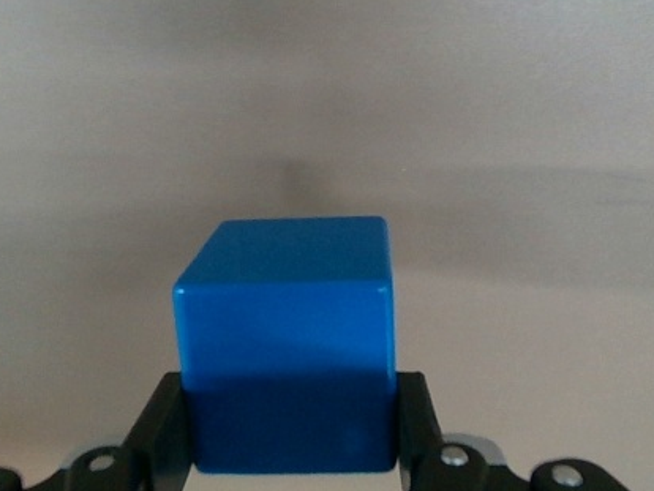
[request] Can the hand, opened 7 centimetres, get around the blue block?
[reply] Yes.
